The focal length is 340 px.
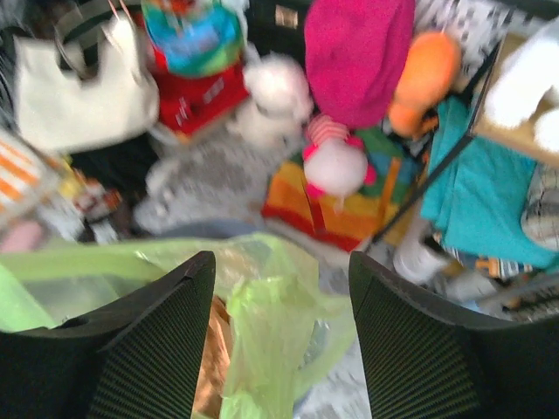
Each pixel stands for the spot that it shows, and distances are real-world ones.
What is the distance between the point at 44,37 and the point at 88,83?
0.405ft

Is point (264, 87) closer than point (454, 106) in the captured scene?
No

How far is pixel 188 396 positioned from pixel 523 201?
0.493 m

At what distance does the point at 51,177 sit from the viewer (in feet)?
2.167

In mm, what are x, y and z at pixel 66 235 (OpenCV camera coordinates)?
(-430, 42, 675)

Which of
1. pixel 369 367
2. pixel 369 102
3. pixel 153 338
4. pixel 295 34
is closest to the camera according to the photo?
pixel 153 338

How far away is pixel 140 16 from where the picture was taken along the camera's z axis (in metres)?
0.628

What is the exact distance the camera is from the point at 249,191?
2.437 feet

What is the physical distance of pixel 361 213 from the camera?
671mm

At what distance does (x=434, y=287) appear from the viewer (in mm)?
613

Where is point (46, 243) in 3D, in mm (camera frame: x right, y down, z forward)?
(-463, 59, 664)

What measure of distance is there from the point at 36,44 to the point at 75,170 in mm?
244

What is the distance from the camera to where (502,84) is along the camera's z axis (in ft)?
1.180

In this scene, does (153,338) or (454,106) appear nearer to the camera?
(153,338)

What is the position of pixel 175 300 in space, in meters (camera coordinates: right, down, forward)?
(-0.029, 0.024, 0.095)

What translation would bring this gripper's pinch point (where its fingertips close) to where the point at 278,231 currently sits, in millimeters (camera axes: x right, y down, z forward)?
(-5, 17, 533)

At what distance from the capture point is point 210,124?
2.296 ft

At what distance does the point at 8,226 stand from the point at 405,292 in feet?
2.693

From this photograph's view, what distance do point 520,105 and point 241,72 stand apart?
53.0cm

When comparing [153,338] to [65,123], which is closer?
[153,338]

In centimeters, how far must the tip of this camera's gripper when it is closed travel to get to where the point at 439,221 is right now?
37.8

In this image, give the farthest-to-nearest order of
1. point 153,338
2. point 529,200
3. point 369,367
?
point 529,200 → point 369,367 → point 153,338

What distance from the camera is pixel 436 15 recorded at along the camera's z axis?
1.698 feet

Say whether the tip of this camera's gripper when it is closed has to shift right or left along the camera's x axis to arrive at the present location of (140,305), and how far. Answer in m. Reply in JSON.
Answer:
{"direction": "left", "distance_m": 0.036}

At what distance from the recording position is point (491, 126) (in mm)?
370

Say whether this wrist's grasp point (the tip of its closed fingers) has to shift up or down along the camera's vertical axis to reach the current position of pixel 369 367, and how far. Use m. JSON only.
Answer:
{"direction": "down", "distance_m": 0.033}

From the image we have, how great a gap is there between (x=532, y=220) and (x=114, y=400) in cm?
48.5
